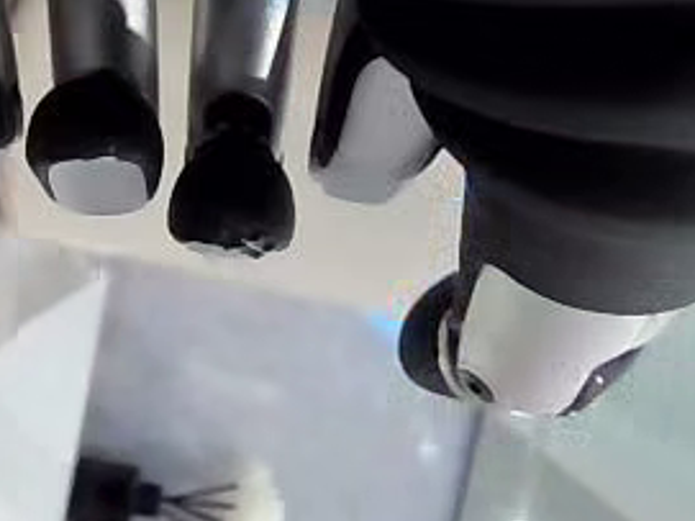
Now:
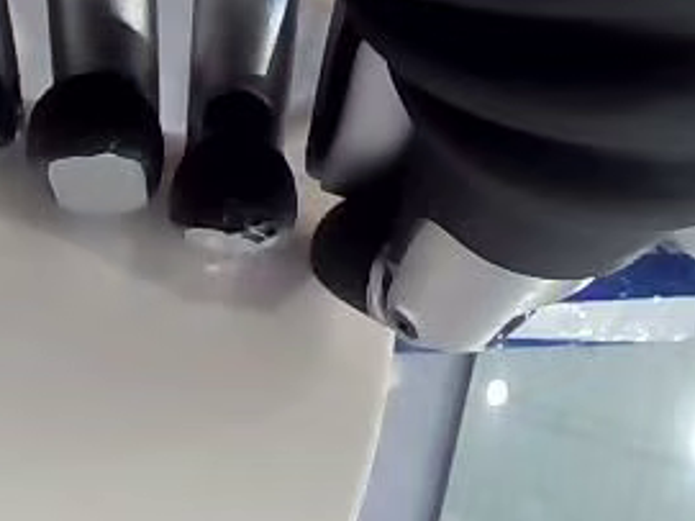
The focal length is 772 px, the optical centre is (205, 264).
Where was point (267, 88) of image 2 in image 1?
on the gripper
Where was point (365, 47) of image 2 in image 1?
on the gripper
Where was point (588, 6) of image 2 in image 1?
on the gripper
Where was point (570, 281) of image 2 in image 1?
on the gripper
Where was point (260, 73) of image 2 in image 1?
on the gripper
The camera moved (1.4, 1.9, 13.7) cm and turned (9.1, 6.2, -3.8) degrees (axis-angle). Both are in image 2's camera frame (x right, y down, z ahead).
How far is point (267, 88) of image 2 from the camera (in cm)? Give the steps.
Match in image 1: it moves with the camera, so can't triangulate
Estimated depth: about 11.8 cm
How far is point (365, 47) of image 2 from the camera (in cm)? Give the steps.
Match in image 1: it moves with the camera, so can't triangulate
Estimated depth: about 9.6 cm
